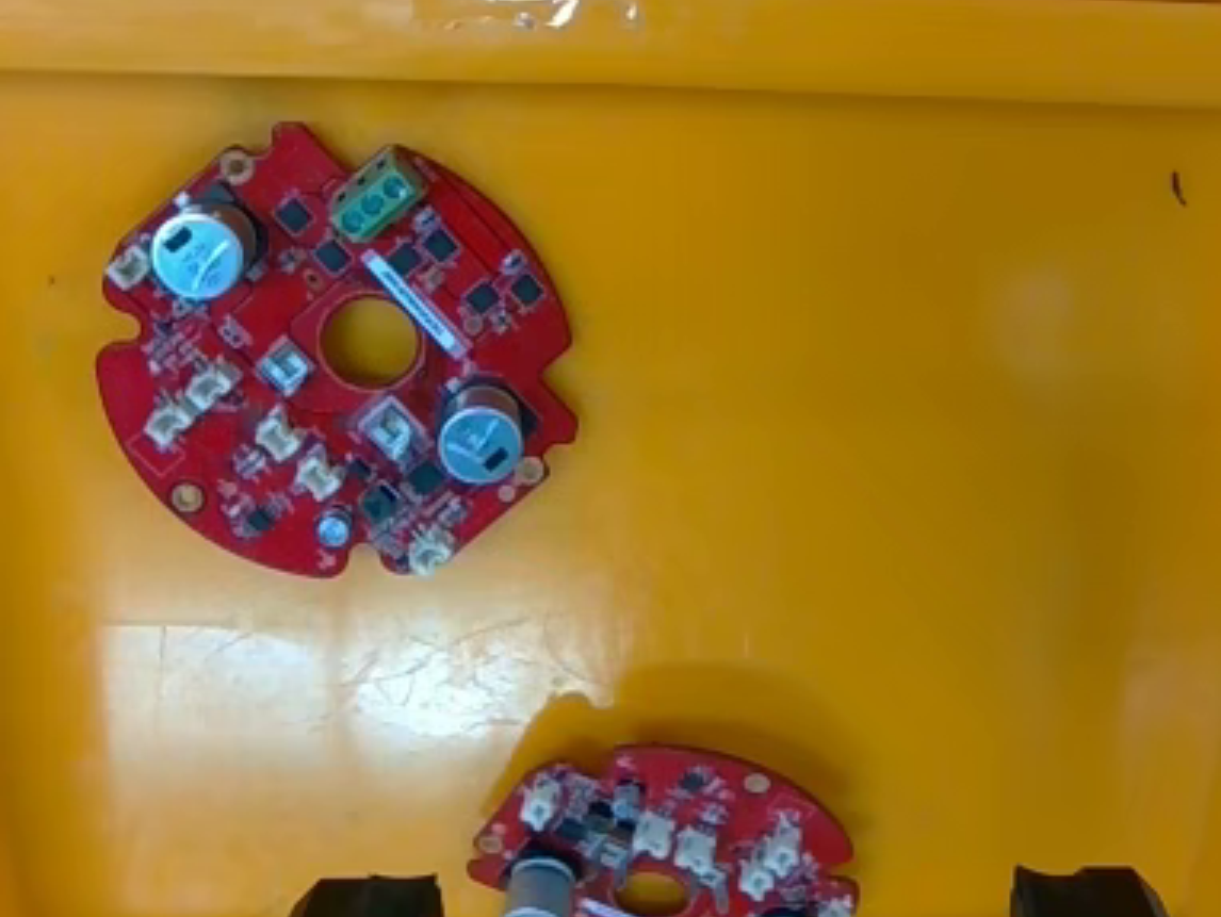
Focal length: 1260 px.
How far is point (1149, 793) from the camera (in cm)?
31.1
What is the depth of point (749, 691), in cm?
29.6
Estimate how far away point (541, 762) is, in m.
0.301
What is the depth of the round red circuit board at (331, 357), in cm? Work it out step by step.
Real span ≈ 9.1 cm
Endpoints: (186, 187), (481, 531)
Apparent span = √((481 - 186)² + (531 - 187)²) = 453 px
Distance from the camera = focal length · real span / apparent span = 1260 · 9.1 / 453 = 25.3 cm
